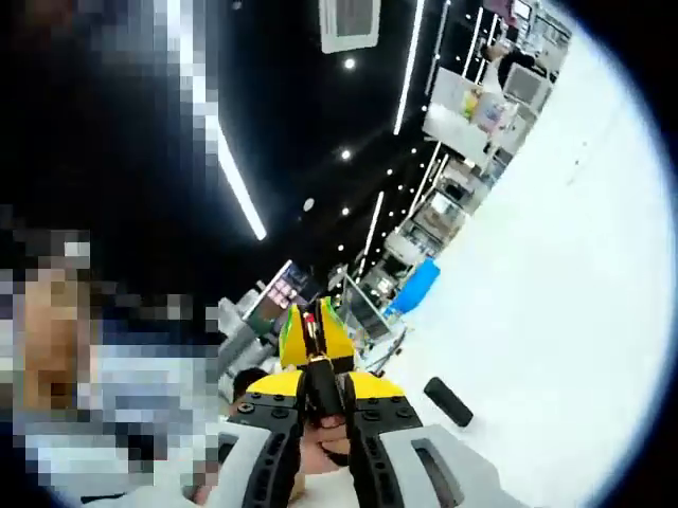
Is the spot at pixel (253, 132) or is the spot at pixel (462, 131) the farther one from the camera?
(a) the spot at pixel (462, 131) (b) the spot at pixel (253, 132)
a
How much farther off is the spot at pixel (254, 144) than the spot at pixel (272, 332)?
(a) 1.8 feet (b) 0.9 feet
a
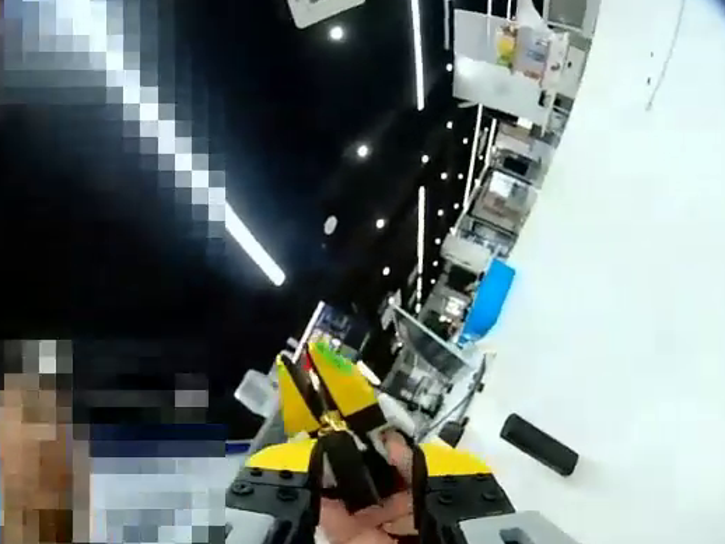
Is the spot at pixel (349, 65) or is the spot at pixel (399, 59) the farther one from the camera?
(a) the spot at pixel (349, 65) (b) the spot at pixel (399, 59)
b
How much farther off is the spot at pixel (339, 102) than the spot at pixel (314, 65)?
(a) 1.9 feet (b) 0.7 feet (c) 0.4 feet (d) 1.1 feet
a
